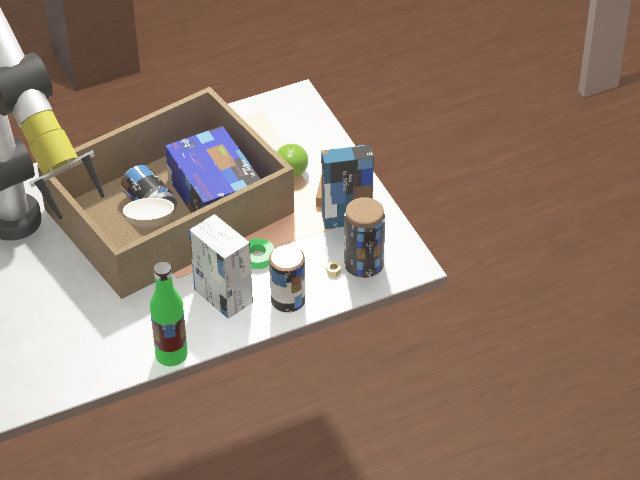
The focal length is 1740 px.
The jar seen at <364, 237> — depth? No need to be exact. Tell me briefly.
Answer: That's 11 feet.
Kindly provide the distance between the spot at <230, 158> and the jar seen at <364, 237>. No need to be exact. Tell me briefly.
Answer: Somewhere around 1 foot.
If I'm looking through this camera, how far away is the box seen at <344, 180>? No need to be exact. Tell me briefly.
Answer: Maybe 11 feet.
Work out how far the box seen at <344, 180> is from the spot at <7, 476>. No need to be exact. Tell me briefly.
Answer: Close to 4 feet.
